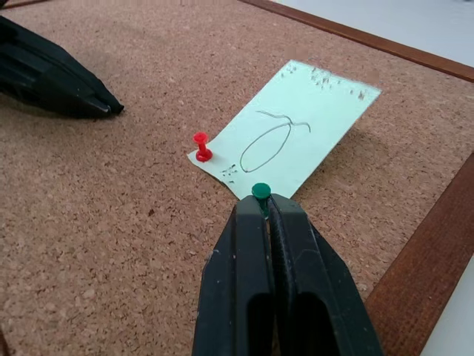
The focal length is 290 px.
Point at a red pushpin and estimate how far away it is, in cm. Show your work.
Location: (204, 156)
Opposite edges: (200, 132), (204, 162)
Span in pixels = √((204 − 200)² + (162 − 132)²) = 30 px
True span ≈ 1.4 cm
Distance = focal length × true span / span in pixels = 290 × 1.4 / 30 = 13.5 cm
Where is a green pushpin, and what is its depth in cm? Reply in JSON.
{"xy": [261, 191], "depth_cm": 10.4}
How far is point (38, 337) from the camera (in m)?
0.083
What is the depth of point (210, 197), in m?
0.118
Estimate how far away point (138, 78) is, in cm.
18.1
